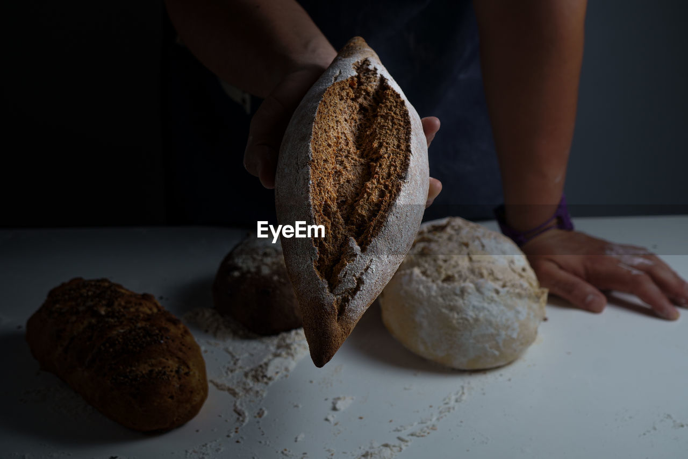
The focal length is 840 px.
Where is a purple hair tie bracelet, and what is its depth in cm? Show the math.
Position in the image: (538, 230)
Edges: (500, 228), (570, 218)
Apparent size = sqrt((570 - 500)**2 + (228 - 218)**2) = 71 px
True size ~ 8.1 cm
Distance = focal length * true size / apparent size = 840 * 8.1 / 71 = 95.8 cm
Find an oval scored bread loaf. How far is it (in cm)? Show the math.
Position in the image: (349, 191)
Edges: (322, 365), (366, 46)
Apparent size = sqrt((366 - 322)**2 + (365 - 46)**2) = 322 px
True size ~ 22.6 cm
Distance = focal length * true size / apparent size = 840 * 22.6 / 322 = 59.0 cm
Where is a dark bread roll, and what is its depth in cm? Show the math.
Position in the image: (120, 353)
Edges: (43, 304), (201, 406)
Apparent size = sqrt((201 - 43)**2 + (406 - 304)**2) = 188 px
True size ~ 15.7 cm
Distance = focal length * true size / apparent size = 840 * 15.7 / 188 = 70.1 cm
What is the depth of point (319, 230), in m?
0.571
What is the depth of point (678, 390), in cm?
73.0
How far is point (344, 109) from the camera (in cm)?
61.8
